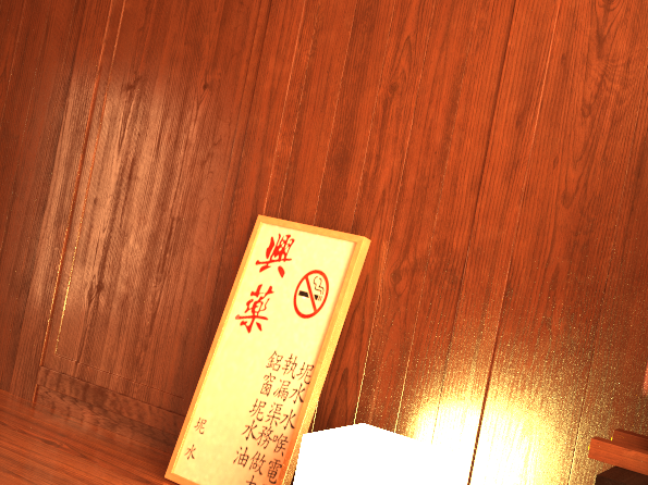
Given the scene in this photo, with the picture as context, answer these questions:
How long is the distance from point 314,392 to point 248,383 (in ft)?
0.76

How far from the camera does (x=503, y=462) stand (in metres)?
2.47

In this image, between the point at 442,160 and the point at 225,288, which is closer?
the point at 442,160

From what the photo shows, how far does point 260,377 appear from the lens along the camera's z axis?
2.73 meters

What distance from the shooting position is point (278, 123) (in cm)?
292

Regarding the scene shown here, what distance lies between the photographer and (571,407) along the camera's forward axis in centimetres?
239

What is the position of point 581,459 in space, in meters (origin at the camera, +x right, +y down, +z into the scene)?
(0.63, 0.54, 2.36)

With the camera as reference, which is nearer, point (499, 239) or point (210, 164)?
point (499, 239)

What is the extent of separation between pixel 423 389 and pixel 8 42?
6.87ft

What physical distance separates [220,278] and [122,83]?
2.66 feet

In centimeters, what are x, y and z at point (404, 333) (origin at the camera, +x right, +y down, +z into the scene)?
(22, 25, 265)

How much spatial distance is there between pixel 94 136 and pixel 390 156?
1167 millimetres

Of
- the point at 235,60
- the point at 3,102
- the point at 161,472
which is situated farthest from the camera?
the point at 3,102

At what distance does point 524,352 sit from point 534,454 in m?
0.25

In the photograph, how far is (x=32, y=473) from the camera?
2655 mm

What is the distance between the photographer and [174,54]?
125 inches

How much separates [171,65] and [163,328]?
860 millimetres

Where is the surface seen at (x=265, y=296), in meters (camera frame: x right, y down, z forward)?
(-0.17, 0.15, 2.81)

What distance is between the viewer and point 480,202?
254 centimetres

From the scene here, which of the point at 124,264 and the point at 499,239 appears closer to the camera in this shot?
the point at 499,239

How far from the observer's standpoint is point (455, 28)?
2.63m

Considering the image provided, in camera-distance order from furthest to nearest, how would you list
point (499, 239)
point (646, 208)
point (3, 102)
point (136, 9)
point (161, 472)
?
point (3, 102) → point (136, 9) → point (161, 472) → point (499, 239) → point (646, 208)

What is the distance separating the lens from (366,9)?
2.79 metres
